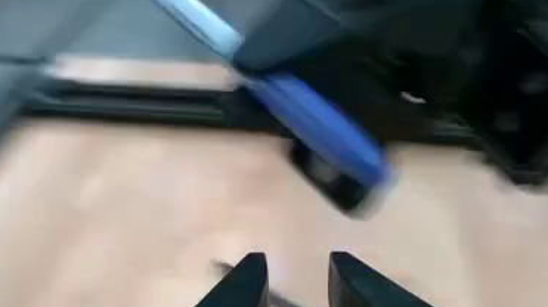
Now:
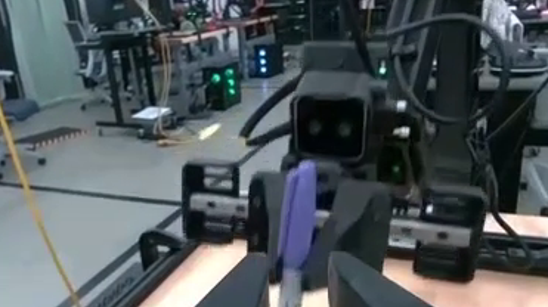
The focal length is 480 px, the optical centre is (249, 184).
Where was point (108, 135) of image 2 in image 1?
out of view
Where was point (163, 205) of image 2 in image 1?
[2, 61]
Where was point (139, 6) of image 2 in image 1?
out of view
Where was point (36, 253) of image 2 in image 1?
out of view
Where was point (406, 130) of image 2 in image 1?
moved
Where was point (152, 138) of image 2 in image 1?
out of view
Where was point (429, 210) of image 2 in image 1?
moved
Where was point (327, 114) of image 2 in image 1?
moved
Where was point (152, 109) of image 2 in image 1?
out of view
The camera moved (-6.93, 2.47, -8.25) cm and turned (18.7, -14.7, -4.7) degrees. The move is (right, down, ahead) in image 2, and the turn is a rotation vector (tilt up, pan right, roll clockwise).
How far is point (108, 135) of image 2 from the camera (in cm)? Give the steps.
Same point in image 1: out of view, so can't triangulate
Estimated depth ≈ 481.6 cm
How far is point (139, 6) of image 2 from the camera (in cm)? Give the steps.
Same point in image 1: out of view, so can't triangulate
Estimated depth ≈ 461.1 cm
